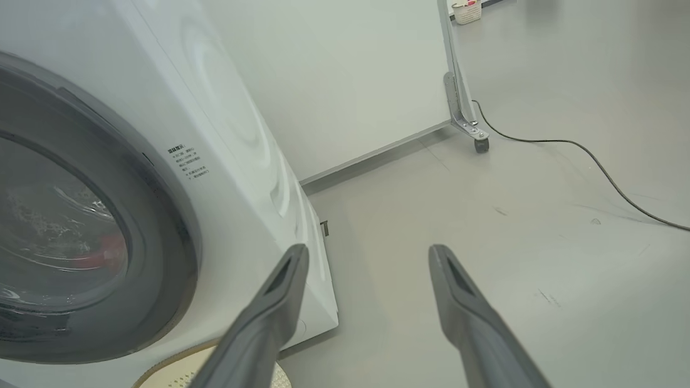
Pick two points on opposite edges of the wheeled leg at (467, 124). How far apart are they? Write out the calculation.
Real size ≈ 25.4 cm
Endpoints: (445, 86), (484, 152)
Apparent size = sqrt((484 - 445)^2 + (152 - 86)^2) = 77 px
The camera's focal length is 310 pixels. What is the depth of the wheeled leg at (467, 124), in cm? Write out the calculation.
Depth = focal length * real size / apparent size = 310 * 25.4 / 77 = 102.3 cm
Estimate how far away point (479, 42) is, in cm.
187.8
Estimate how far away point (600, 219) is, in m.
0.64
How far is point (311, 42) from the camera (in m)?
0.84
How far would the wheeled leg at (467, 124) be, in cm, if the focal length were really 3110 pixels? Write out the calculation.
Depth = focal length * real size / apparent size = 3110 * 25.4 / 77 = 1025.9 cm
